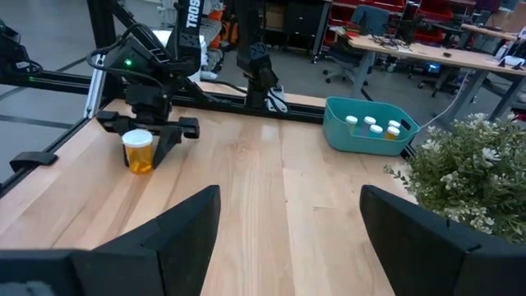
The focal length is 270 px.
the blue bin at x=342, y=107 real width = 8.1 in
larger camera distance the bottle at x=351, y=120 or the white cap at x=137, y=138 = The bottle
